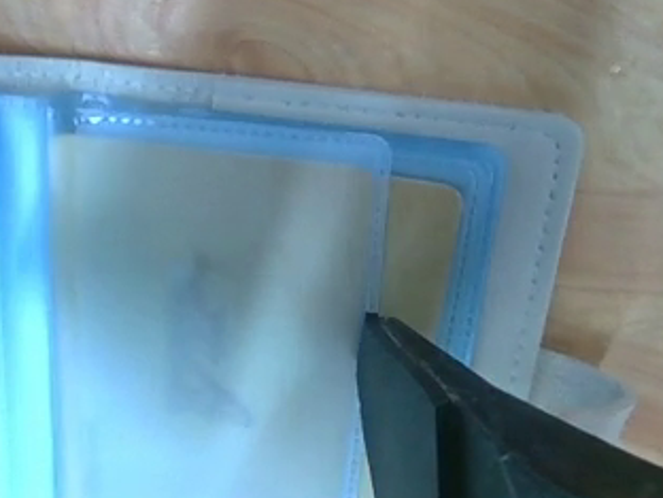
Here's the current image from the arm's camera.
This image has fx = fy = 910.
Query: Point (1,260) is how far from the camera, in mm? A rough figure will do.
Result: Roughly 162 millimetres.
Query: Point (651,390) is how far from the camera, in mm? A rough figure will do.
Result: Roughly 164 millimetres.
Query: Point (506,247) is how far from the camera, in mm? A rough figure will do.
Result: Roughly 155 millimetres.
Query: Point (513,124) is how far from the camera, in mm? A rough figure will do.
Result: Roughly 148 millimetres.
